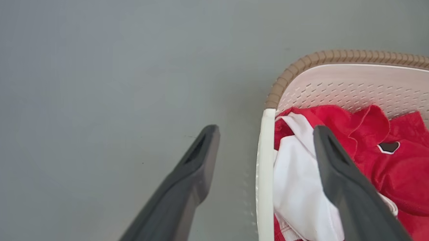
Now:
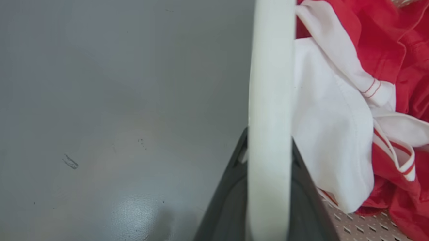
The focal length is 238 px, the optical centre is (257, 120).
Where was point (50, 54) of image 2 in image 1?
[55, 182]
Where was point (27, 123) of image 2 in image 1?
out of view
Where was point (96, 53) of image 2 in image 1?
[108, 183]
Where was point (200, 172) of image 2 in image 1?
out of view
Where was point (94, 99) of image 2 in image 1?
[94, 240]
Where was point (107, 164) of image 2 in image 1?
out of view
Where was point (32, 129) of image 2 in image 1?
out of view
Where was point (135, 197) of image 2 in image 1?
out of view
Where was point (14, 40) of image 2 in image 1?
[17, 163]
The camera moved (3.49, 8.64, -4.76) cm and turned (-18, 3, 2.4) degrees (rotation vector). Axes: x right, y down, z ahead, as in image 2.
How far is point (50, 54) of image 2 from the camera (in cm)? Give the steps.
Match in image 1: (55, 182)
Lens distortion: too large to triangulate
Estimated depth ≈ 30.7 cm
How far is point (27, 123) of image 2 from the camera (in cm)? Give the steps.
Match in image 1: out of view, so can't triangulate
Estimated depth ≈ 30.9 cm
